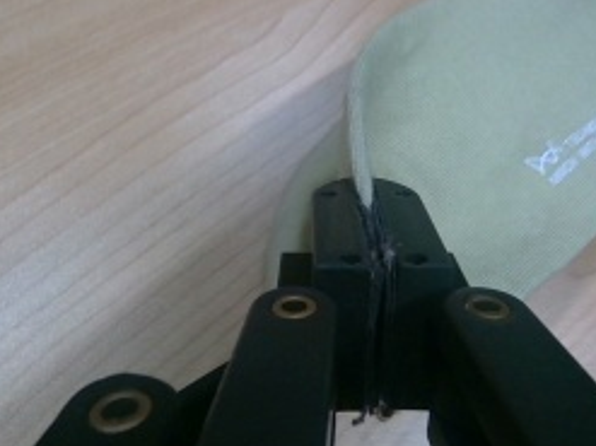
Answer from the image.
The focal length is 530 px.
<question>For this image, determine the depth of pixel [334, 235]. [cm]</question>
<answer>8.7 cm</answer>
<question>Taking pixel [563, 350] as the closer one, how much farther is pixel [208, 191] (cm)?</question>
<answer>9.3 cm</answer>
<question>How far is pixel [363, 13] from me, looking through this camera (cm)?</question>
<answer>19.1 cm</answer>
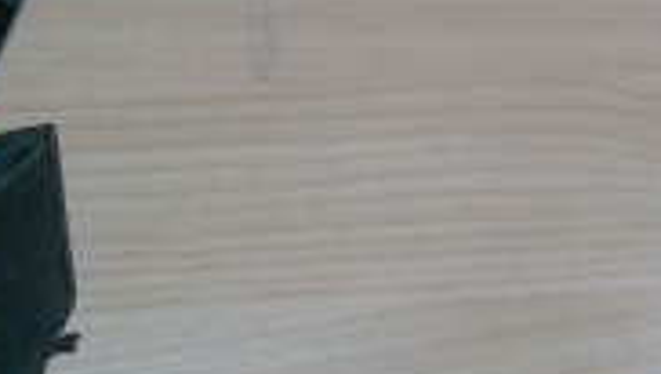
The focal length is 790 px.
<question>For this image, determine the depth of pixel [70, 176]. [cm]</question>
<answer>20.4 cm</answer>
<question>How far is pixel [187, 266] from me, looking through this camera (cm)?</question>
<answer>18.1 cm</answer>
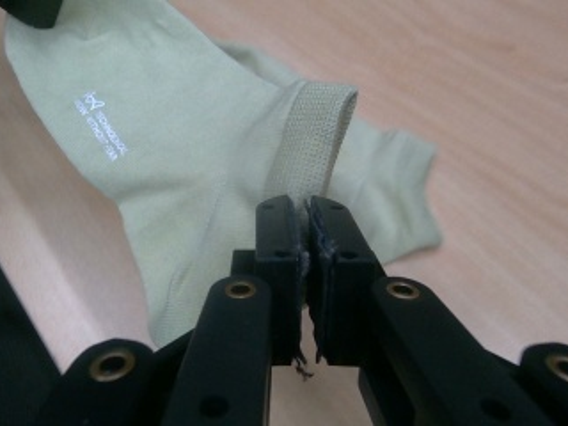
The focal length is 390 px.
<question>For this image, determine the depth of pixel [457, 205]. [cm]</question>
<answer>22.5 cm</answer>
<question>How far is pixel [366, 341] from me, looking through this camera (cm)?</question>
<answer>7.6 cm</answer>
